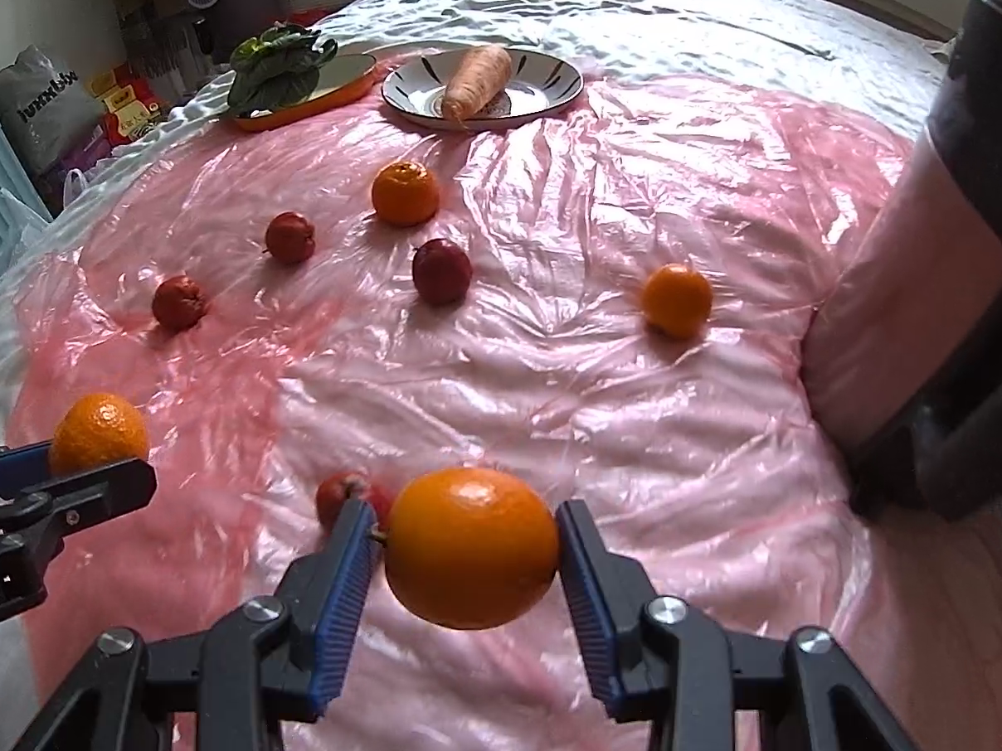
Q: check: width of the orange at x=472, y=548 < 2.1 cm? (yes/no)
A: No.
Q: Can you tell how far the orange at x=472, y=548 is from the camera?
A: About 10.2 cm.
